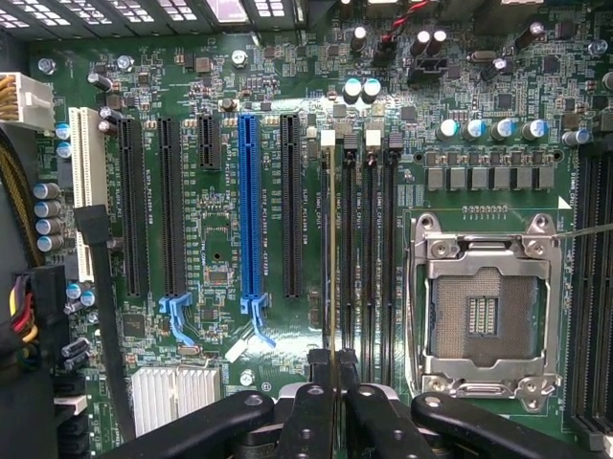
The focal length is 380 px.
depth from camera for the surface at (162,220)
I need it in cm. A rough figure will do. Around 20 cm.
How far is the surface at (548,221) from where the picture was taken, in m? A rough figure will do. That's 0.18 m.
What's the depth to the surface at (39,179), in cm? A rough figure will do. 20 cm or so.
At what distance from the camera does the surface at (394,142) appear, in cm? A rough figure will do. Approximately 17 cm.
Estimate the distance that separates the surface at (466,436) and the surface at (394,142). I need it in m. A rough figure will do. Approximately 0.12 m.
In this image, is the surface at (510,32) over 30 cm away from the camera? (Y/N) N
